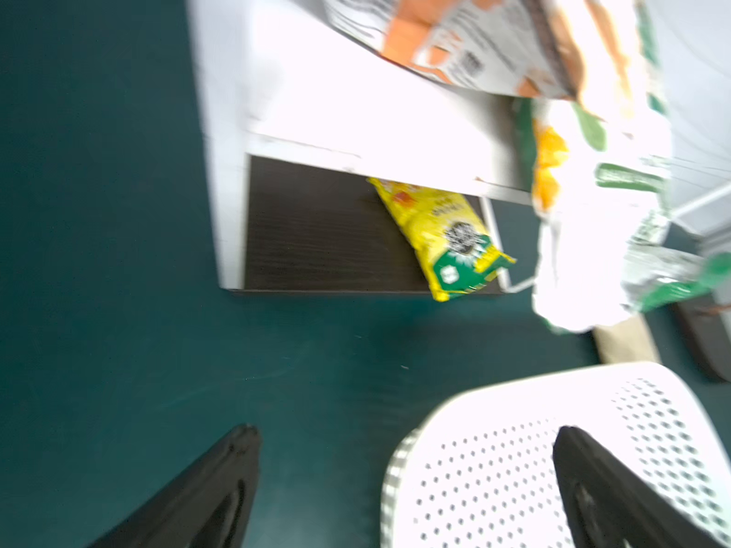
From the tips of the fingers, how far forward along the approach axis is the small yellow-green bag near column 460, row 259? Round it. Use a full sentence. The axial distance from the jaws to the small yellow-green bag near column 460, row 259 is 21 cm.
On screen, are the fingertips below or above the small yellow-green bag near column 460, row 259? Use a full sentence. The fingertips appear below the small yellow-green bag near column 460, row 259 in the image.
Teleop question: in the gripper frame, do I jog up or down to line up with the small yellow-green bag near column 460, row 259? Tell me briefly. You'd move down.
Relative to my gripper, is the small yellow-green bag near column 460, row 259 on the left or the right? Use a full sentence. The lateral correction needed for the small yellow-green bag near column 460, row 259 is to the right.
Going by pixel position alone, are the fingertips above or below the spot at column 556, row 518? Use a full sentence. The fingertips appear above the spot at column 556, row 518 in the photo.
